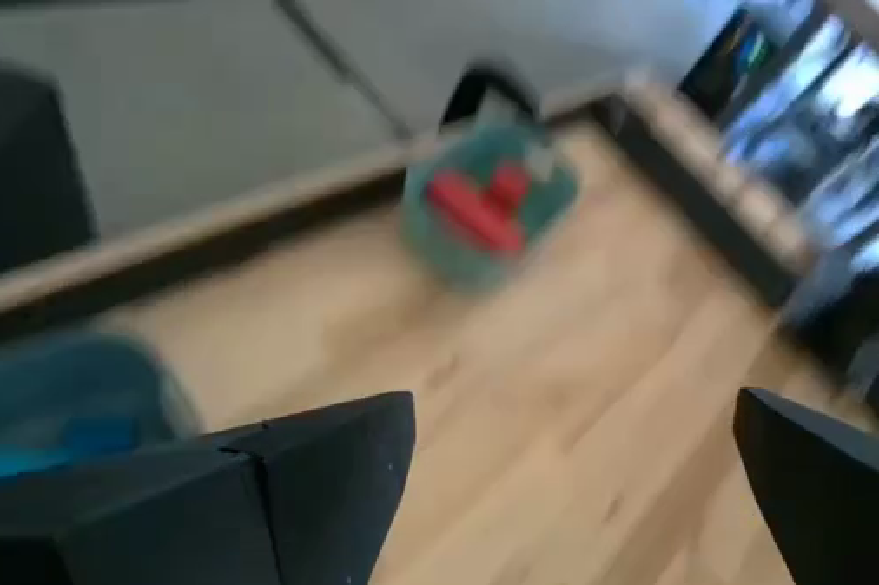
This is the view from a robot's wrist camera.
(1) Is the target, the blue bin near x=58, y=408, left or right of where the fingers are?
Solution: Left.
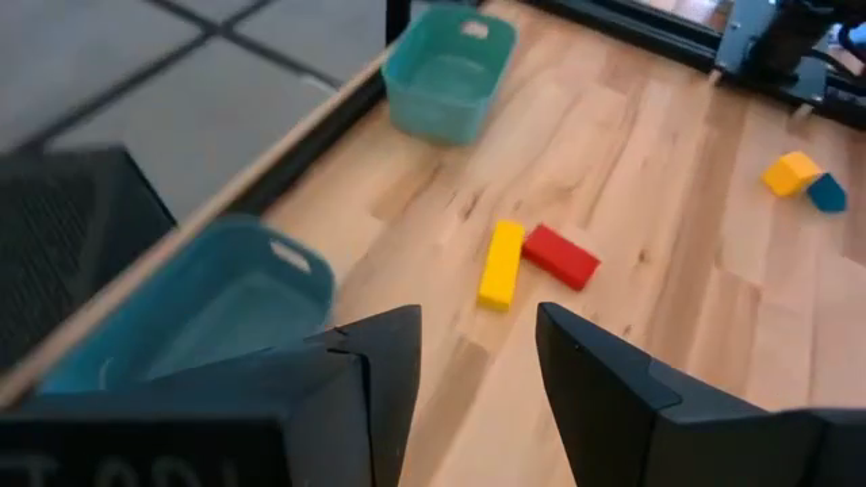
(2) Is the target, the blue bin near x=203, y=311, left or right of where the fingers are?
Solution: Left.
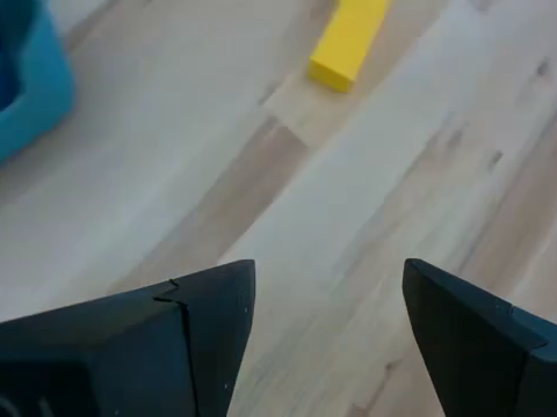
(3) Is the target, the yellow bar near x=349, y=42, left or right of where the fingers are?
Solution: Right.
